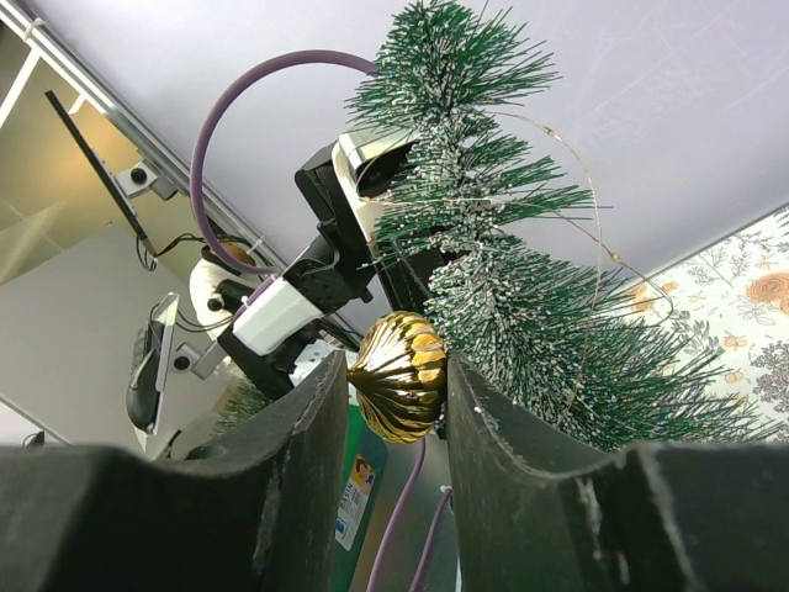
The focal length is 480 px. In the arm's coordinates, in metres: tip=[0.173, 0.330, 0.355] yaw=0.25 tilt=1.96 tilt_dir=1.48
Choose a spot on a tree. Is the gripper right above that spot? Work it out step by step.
Tree: at (540, 323)
Going straight down, the gripper lands at: (393, 364)
Gap right in the image ≈ 0.041 m
Gap up in the image ≈ 0.031 m
Image right, in the arm's axes = (cos(yaw), sin(yaw)) = (cos(0.25), sin(0.25)) = (0.969, 0.247)
Image up, in the arm's axes = (-sin(yaw), cos(yaw)) = (-0.247, 0.969)
Move = gap right × image right + gap up × image up = 0.041 × (0.969, 0.247) + 0.031 × (-0.247, 0.969) = (0.032, 0.040) m
New position = tip + move = (0.173, 0.330) + (0.032, 0.040) = (0.205, 0.370) m
Distance to move = √(0.032² + 0.040²) = 0.051 m
Lined up (within 0.02 m)? 0.051 ≥ 0.02, so no
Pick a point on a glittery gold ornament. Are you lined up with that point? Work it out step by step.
Glittery gold ornament: at (398, 373)
Going straight down, the gripper lands at: (393, 364)
Gap right in the image ≈ 0.005 m
Gap up in the image ≈ -0.017 m
Image right, in the arm's axes = (cos(yaw), sin(yaw)) = (cos(0.25), sin(0.25)) = (0.969, 0.247)
Image up, in the arm's axes = (-sin(yaw), cos(yaw)) = (-0.247, 0.969)
Move = gap right × image right + gap up × image up = 0.005 × (0.969, 0.247) + (-0.017) × (-0.247, 0.969) = (0.009, -0.015) m
New position = tip + move = (0.173, 0.330) + (0.009, -0.015) = (0.182, 0.315) m
Distance to move = √(0.009² + (-0.015)²) = 0.017 m
Lined up (within 0.02 m)? 0.017 < 0.02, so yes
